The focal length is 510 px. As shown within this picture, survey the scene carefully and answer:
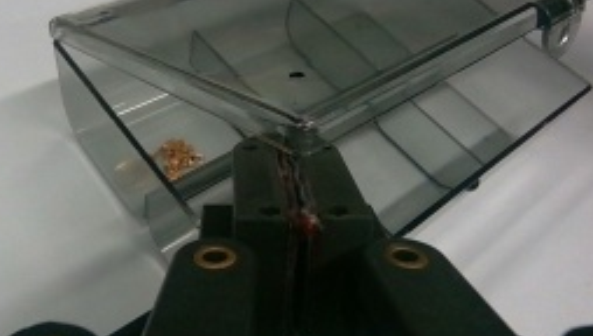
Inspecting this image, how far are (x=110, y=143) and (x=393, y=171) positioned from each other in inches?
4.82

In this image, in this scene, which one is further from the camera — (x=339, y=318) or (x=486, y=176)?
(x=486, y=176)

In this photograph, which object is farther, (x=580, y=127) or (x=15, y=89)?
(x=580, y=127)

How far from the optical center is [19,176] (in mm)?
181

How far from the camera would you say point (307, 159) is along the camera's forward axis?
0.320 feet

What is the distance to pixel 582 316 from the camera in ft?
0.707

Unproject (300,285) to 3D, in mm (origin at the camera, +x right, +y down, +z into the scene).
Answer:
(0, 19, 84)

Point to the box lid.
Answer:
(346,22)

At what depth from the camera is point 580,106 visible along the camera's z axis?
0.300 meters

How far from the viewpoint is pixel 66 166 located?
7.43 inches

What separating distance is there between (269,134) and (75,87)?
9.6 centimetres

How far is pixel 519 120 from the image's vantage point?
0.272 m

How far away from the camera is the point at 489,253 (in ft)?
0.725

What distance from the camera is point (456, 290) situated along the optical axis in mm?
69

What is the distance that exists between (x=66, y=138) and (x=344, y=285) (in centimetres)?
15.5

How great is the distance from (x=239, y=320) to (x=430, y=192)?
0.178m

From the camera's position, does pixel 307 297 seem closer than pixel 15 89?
Yes

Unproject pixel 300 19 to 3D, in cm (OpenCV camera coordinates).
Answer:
(0.1, -7.2, 24.8)
